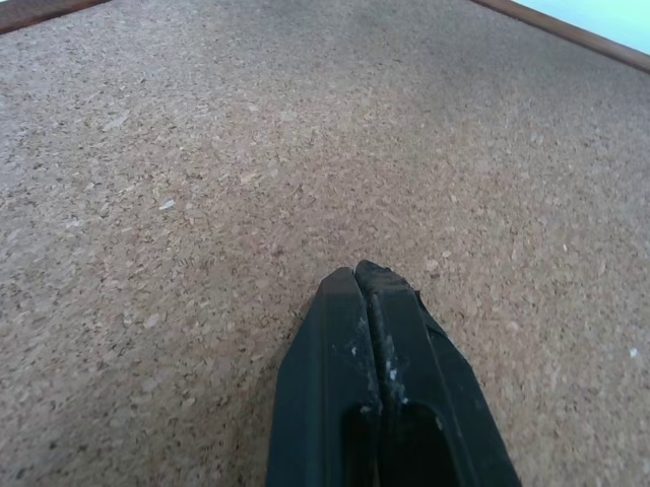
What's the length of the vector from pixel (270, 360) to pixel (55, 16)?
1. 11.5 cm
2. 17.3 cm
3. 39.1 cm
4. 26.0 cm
2.
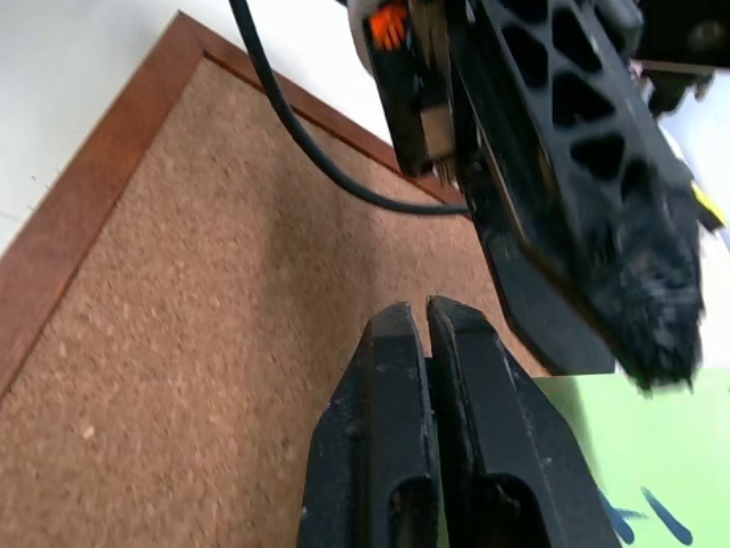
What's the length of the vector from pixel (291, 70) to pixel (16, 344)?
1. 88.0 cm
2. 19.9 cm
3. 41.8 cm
2.
